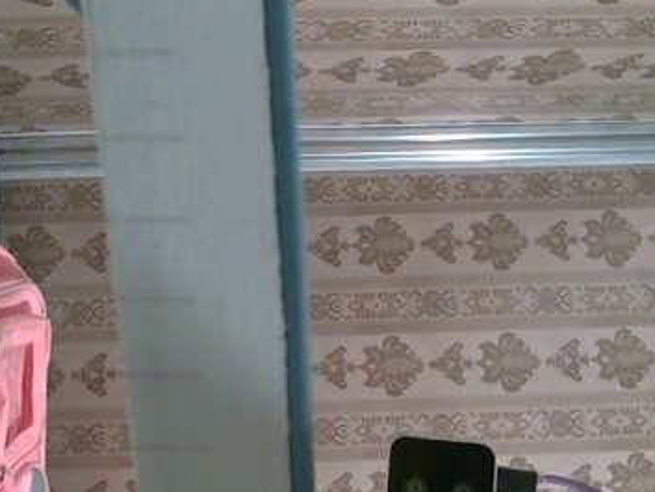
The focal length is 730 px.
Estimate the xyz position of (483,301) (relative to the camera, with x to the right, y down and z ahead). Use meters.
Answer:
(0.178, 0.066, 0.863)

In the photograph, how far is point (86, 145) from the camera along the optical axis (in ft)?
2.665

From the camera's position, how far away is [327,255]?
0.848m

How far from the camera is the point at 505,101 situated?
829 millimetres

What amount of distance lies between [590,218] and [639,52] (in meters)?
0.220

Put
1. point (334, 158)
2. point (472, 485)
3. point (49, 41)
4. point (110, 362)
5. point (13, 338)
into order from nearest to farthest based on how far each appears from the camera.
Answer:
point (472, 485)
point (13, 338)
point (49, 41)
point (110, 362)
point (334, 158)

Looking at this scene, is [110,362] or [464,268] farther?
[464,268]

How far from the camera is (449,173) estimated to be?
0.898 meters

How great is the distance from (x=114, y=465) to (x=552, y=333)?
0.519 metres

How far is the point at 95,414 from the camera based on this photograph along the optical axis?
753mm

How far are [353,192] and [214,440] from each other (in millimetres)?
831

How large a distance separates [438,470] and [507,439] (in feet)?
1.883

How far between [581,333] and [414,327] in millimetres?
195

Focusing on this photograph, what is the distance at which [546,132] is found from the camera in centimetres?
89.2

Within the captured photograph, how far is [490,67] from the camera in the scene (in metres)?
0.751

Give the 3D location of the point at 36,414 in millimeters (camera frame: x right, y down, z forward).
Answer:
(-231, 133, 542)

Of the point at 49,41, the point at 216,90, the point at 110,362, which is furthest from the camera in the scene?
the point at 110,362

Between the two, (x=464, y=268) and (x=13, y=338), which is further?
(x=464, y=268)

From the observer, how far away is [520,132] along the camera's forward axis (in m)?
0.887

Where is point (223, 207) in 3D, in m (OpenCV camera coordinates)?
(-0.007, -0.002, 0.046)

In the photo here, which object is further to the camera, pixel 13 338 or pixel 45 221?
pixel 45 221

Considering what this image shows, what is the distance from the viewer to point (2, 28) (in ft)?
1.978

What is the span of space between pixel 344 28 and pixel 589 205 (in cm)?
41.3
